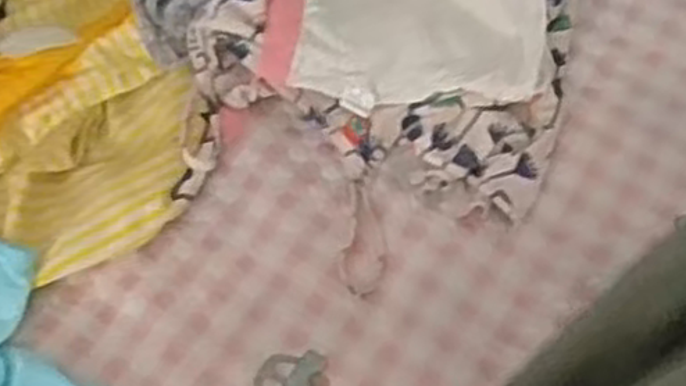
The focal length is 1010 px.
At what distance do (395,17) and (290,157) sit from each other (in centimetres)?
11.2

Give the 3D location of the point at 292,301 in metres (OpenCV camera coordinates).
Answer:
(-0.030, 0.065, 0.600)

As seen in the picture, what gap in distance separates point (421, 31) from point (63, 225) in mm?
253

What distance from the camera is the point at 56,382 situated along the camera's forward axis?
57.1 cm

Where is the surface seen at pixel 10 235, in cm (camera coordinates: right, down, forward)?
(-19.8, 2.5, 61.1)

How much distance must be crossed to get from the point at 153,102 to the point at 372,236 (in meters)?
0.174

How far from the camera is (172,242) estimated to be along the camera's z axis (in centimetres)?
62.4

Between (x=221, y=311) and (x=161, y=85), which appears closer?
(x=221, y=311)

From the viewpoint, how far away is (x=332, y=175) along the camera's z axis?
0.641 meters

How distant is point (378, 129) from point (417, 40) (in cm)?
6.2

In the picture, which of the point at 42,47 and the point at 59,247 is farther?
the point at 42,47

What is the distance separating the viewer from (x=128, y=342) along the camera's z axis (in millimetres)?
590

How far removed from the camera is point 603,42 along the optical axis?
0.670m

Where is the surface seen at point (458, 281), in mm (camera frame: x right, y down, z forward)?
(70, 53, 605)

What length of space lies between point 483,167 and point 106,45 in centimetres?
26.2

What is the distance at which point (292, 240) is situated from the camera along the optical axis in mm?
620

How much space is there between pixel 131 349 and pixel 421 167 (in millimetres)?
203

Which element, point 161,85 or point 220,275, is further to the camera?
point 161,85

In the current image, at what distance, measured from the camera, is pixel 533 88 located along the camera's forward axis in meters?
0.618

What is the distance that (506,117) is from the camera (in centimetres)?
63.1

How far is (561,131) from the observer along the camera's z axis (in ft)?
2.068
